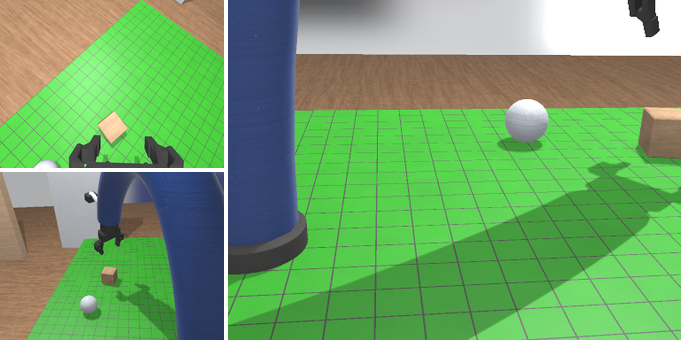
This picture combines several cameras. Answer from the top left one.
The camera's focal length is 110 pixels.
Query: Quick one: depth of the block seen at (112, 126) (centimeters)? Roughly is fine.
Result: I'd say 26 centimeters.
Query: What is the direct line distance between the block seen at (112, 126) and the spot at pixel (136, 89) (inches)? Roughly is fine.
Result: Roughly 5 inches.
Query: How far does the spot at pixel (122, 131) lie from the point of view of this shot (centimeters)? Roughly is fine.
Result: Looks like 26 centimeters.
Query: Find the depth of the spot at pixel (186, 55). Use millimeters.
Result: It's roughly 396 millimeters from the lens.
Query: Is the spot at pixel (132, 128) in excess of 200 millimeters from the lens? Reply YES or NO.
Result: YES.
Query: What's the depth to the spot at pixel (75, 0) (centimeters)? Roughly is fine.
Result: Close to 126 centimeters.
